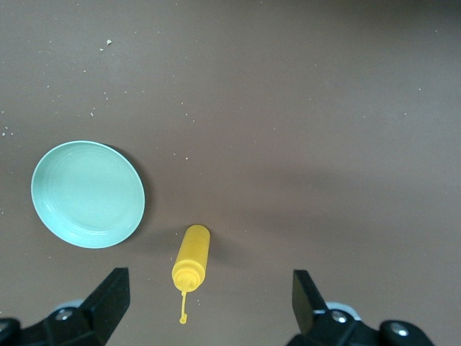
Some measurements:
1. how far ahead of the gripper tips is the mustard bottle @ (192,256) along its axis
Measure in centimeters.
23.8 centimeters
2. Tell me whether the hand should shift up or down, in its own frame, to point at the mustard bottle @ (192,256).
down
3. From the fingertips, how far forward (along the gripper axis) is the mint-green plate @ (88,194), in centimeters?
34.7 centimeters
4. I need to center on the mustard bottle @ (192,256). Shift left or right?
left
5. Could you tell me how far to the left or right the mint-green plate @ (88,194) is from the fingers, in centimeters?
left 24.9 centimeters
